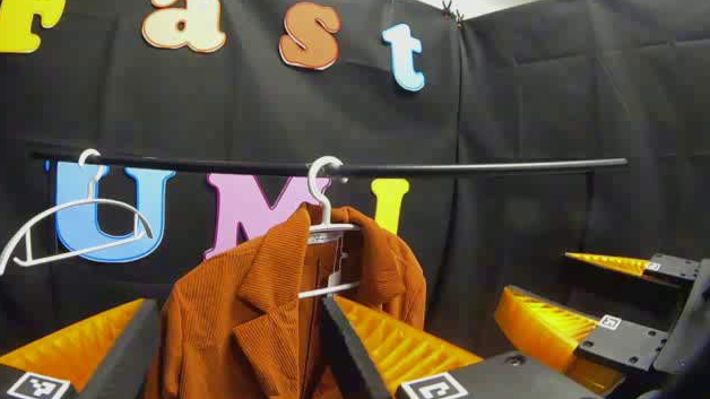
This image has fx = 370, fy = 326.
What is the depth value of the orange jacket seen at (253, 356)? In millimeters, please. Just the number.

373

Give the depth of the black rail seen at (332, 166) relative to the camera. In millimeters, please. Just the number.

438

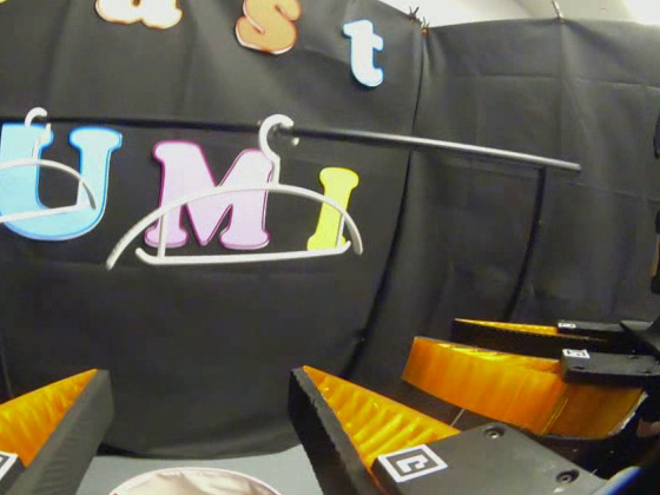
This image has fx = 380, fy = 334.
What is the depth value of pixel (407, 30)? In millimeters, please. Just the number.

935

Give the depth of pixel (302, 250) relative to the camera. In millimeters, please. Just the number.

938

